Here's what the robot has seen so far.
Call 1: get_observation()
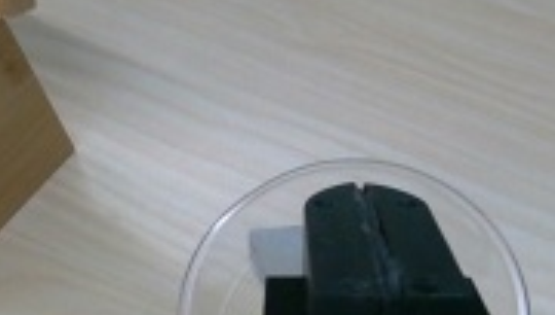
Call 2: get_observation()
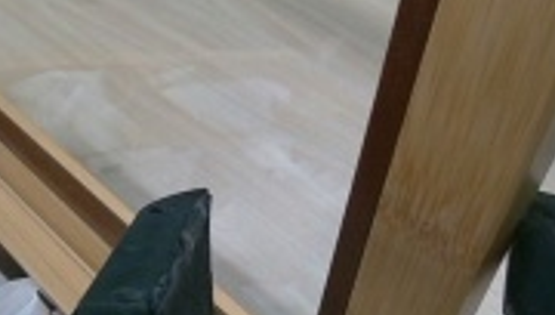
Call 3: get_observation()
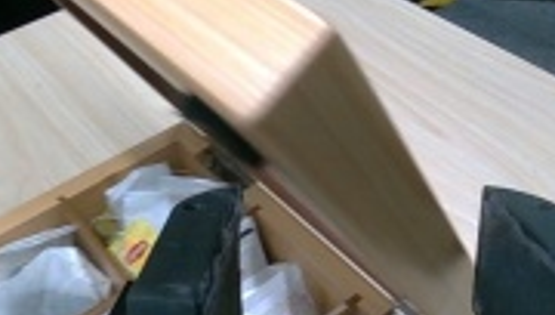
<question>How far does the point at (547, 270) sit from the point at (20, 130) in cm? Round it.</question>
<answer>Straight-line distance, the point at (20, 130) to the point at (547, 270): 47 centimeters.</answer>
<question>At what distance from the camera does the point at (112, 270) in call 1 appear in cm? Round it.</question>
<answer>Measured from the camera, the point at (112, 270) in call 1 is 25 centimeters away.</answer>
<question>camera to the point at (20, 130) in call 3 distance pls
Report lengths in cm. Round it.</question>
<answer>The camera is separated from the point at (20, 130) in call 3 by 49 centimeters.</answer>
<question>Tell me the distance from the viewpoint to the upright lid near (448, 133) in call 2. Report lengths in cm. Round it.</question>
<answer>The camera's distance to the upright lid near (448, 133) in call 2 comes out to 8 centimeters.</answer>
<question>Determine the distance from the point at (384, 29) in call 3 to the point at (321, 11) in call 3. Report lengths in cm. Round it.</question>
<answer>The Euclidean distance from the point at (384, 29) in call 3 to the point at (321, 11) in call 3 measures 6 centimeters.</answer>
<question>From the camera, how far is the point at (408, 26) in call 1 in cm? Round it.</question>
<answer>The point at (408, 26) in call 1 has a depth from the camera of 32 centimeters.</answer>
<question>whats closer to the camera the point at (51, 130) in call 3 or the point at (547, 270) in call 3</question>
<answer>Depth-wise, of the point at (51, 130) in call 3 and the point at (547, 270) in call 3, the nearer is the point at (547, 270) in call 3.</answer>
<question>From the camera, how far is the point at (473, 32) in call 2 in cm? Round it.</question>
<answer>Along the camera's viewing axis, the point at (473, 32) in call 2 is 7 centimeters out.</answer>
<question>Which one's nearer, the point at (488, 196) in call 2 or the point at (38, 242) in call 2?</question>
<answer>Of the point at (488, 196) in call 2 and the point at (38, 242) in call 2, the lower depth value goes to the point at (488, 196) in call 2.</answer>
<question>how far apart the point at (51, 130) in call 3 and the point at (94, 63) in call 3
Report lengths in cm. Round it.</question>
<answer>Measured point to point, the point at (51, 130) in call 3 and the point at (94, 63) in call 3 are 8 centimeters apart.</answer>
